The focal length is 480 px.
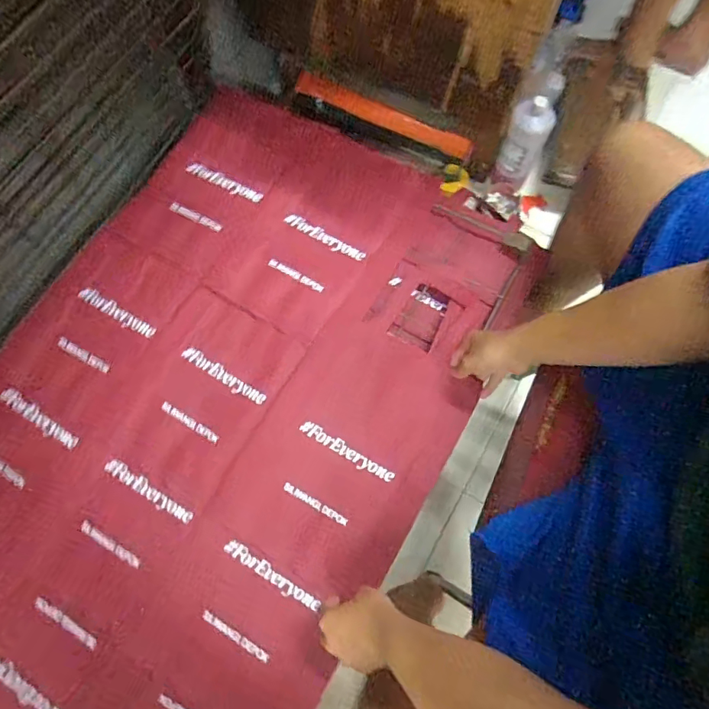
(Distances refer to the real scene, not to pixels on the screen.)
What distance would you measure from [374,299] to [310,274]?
10.8cm

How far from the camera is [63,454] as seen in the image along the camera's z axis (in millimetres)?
699

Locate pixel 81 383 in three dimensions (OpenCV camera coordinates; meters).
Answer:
(-0.411, 0.043, 0.728)

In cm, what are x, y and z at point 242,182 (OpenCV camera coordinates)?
(-19.3, -29.7, 83.4)

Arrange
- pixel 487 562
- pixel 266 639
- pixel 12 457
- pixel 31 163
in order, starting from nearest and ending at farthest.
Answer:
pixel 487 562, pixel 266 639, pixel 12 457, pixel 31 163

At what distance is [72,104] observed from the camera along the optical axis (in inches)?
32.29

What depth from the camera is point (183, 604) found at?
0.621 m

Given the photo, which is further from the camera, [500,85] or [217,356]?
[500,85]

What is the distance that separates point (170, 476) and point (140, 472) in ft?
0.145

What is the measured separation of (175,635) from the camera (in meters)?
0.609

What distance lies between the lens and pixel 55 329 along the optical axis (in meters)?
0.755

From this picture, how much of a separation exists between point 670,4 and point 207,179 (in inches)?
56.29

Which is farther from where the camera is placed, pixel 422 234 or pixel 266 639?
pixel 422 234

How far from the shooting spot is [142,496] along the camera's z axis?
67.1 cm

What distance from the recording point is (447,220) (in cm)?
79.2

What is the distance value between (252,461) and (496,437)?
538 mm

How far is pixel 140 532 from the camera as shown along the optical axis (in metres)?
0.655

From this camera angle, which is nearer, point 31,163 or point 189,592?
point 189,592

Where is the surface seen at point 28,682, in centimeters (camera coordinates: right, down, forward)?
(-40.3, 40.6, 59.7)

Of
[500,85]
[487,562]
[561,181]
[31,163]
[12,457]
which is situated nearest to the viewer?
[487,562]

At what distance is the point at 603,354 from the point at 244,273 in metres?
0.523

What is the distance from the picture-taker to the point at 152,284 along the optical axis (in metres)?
0.766

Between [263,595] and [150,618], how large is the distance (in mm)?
147
